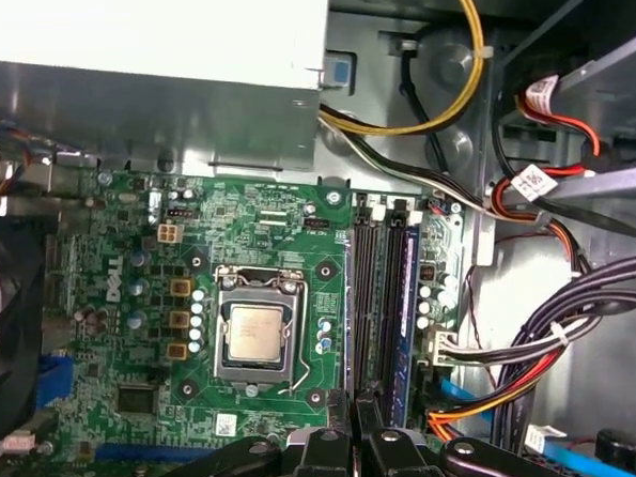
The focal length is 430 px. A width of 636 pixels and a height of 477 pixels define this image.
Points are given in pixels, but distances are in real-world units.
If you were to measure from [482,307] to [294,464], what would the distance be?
7.78 inches

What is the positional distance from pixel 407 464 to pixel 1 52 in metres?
0.139

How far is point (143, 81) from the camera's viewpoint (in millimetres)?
112

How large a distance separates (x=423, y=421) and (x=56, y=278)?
0.736 feet

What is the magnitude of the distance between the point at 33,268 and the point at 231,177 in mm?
110

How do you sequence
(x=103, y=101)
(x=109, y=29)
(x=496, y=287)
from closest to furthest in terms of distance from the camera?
1. (x=109, y=29)
2. (x=103, y=101)
3. (x=496, y=287)

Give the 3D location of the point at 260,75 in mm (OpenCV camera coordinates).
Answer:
(-15, -41, 107)

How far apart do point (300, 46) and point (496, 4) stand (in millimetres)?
178

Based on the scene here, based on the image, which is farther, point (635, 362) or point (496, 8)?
point (635, 362)

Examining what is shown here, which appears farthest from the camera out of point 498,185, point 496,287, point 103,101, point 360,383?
point 496,287

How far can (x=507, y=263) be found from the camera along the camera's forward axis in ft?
0.880

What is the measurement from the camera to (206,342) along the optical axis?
24.9 cm

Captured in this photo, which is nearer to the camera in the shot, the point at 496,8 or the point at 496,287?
the point at 496,8

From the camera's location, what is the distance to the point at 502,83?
0.831 ft

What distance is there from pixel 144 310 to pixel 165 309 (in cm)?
1.2

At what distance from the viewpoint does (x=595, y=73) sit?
0.171 metres

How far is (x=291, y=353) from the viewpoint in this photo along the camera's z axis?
0.802 ft

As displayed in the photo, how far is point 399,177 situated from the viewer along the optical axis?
9.62 inches

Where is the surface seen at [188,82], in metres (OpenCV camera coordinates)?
(-0.034, -0.040, 0.110)

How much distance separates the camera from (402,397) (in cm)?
22.9

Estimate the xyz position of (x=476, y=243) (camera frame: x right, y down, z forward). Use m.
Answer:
(0.097, 0.003, 0.258)

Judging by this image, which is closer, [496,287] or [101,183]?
[101,183]

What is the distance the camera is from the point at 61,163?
0.242m
